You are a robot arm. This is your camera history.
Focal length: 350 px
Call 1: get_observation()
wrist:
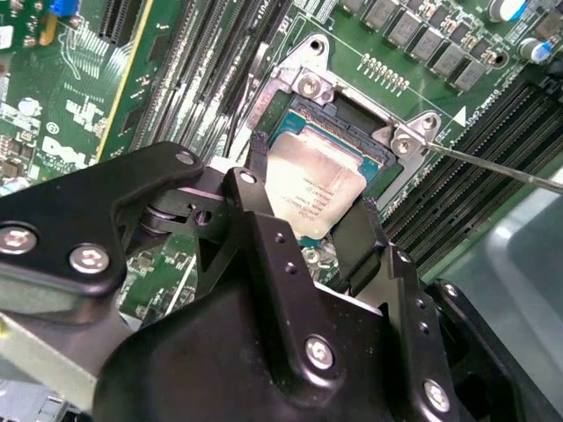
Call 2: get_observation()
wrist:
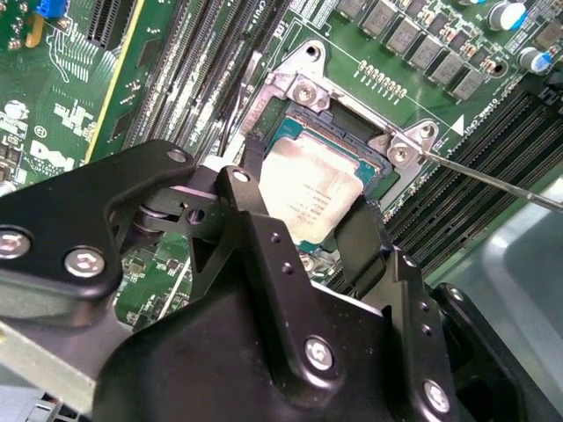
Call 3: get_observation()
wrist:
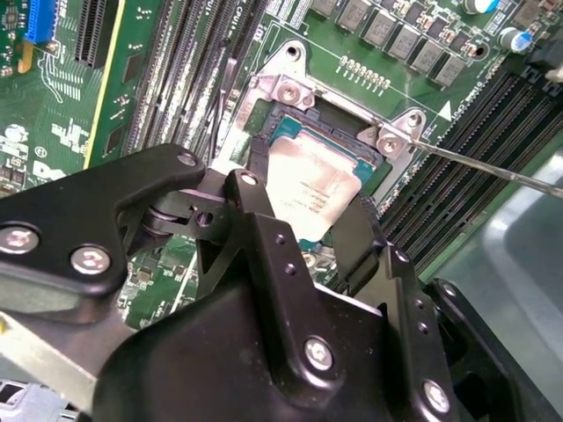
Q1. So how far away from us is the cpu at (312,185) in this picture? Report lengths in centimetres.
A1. Around 15 centimetres.

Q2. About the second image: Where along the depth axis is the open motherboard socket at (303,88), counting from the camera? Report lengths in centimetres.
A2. Around 13 centimetres.

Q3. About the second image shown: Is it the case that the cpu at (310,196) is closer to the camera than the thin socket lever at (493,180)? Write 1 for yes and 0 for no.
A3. 0

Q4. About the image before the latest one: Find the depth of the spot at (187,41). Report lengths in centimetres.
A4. Around 13 centimetres.

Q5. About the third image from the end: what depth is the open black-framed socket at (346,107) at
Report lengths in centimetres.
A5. Around 14 centimetres.

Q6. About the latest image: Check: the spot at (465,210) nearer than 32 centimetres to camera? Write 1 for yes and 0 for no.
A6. 1

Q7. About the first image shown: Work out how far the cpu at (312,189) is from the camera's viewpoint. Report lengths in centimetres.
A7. Around 15 centimetres.

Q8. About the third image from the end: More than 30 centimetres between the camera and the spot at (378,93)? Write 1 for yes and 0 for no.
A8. 0

